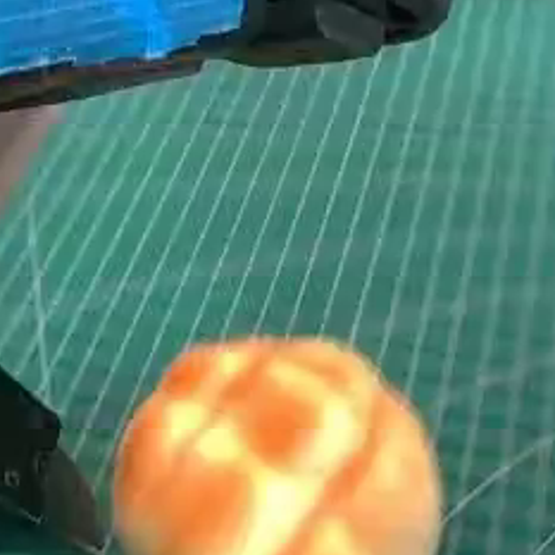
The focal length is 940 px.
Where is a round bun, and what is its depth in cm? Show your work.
Pixel: (279, 491)
Edges: (113, 494), (441, 494)
Apparent size = 441 - 113 = 328 px
True size ~ 7.5 cm
Distance = focal length * true size / apparent size = 940 * 7.5 / 328 = 21.5 cm
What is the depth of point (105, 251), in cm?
31.3
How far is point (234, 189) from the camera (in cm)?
32.5
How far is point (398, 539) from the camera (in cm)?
20.0
